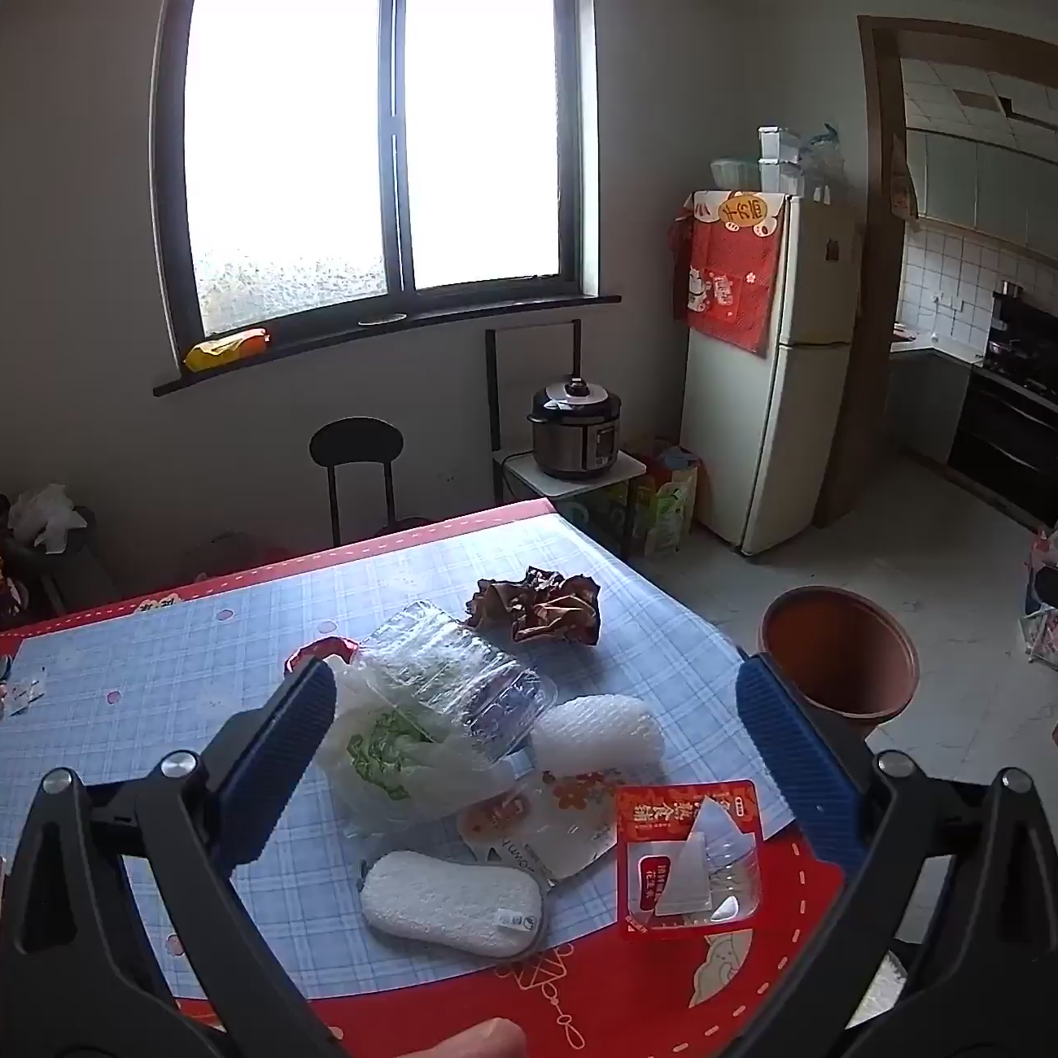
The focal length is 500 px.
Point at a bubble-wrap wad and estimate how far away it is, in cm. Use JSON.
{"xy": [595, 733], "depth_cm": 42.1}
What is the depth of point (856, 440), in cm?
190.3
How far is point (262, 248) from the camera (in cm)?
114.8
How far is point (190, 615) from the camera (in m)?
0.618
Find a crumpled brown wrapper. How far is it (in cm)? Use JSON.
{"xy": [538, 607], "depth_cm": 58.3}
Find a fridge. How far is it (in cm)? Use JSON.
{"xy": [774, 367], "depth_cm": 149.3}
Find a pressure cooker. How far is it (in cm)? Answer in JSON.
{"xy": [579, 432], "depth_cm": 144.4}
